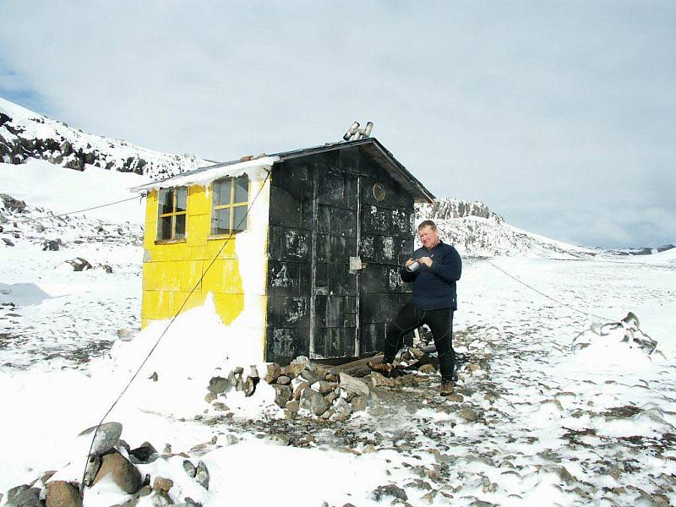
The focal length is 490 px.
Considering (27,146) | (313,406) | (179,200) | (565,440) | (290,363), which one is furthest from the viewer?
(27,146)

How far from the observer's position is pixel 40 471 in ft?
14.5

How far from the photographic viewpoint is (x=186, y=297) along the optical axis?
8516 millimetres

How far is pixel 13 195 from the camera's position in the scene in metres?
41.4

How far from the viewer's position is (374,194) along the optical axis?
9180 mm

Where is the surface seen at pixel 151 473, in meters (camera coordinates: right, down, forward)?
(-1.53, 1.81, 4.03)

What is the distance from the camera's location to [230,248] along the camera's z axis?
7805mm

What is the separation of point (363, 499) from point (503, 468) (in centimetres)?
136

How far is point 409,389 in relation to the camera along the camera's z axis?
714 centimetres

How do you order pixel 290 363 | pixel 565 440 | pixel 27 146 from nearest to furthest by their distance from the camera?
pixel 565 440, pixel 290 363, pixel 27 146

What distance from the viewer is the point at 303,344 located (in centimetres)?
774

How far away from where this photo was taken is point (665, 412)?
5441mm

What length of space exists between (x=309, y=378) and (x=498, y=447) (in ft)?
9.00

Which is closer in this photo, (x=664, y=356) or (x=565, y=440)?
(x=565, y=440)

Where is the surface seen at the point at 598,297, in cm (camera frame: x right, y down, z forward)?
(817, 136, 1541)

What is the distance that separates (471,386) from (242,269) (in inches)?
151

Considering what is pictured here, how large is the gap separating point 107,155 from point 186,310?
67147 mm

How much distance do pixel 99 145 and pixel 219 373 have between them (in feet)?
239

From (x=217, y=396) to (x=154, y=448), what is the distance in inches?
72.1

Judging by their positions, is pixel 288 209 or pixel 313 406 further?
pixel 288 209

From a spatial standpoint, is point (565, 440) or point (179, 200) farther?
point (179, 200)

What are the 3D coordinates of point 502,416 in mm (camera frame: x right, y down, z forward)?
(1990, 1969, 5949)

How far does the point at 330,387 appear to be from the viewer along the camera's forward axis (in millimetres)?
6633
